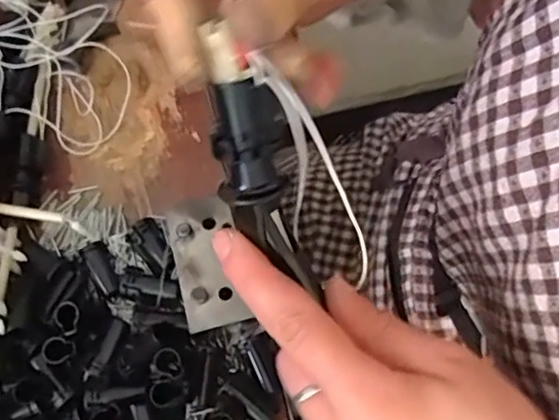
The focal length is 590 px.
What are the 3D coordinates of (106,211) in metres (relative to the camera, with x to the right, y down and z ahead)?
(-0.118, 0.001, 0.402)

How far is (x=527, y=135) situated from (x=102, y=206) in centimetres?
28.4

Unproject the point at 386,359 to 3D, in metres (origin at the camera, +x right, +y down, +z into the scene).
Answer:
(0.038, 0.053, 0.211)

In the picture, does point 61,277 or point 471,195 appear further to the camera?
point 61,277

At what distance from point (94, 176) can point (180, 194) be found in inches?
2.45

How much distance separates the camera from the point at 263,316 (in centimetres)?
20.3

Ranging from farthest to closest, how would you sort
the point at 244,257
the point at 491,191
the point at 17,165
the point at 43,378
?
1. the point at 17,165
2. the point at 43,378
3. the point at 491,191
4. the point at 244,257

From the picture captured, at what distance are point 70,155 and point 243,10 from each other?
277 mm

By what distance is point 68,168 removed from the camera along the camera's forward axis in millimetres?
416

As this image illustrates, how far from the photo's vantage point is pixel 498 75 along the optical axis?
0.24 meters

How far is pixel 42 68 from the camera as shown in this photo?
41.5 cm

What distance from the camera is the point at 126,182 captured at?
0.41 m

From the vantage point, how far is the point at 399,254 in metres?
0.42

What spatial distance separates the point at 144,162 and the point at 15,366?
0.509ft

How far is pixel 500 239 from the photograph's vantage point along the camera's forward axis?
24.8 centimetres

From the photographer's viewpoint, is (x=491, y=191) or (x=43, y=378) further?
(x=43, y=378)

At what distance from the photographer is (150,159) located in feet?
1.37

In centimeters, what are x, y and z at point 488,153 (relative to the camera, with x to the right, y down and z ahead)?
(8.6, -2.3, 24.3)

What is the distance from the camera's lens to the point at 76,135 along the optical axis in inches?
16.45

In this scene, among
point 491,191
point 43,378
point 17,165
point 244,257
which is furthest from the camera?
point 17,165

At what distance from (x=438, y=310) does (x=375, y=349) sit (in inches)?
7.29

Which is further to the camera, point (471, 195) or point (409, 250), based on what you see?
point (409, 250)

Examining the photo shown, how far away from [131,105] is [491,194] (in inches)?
10.94
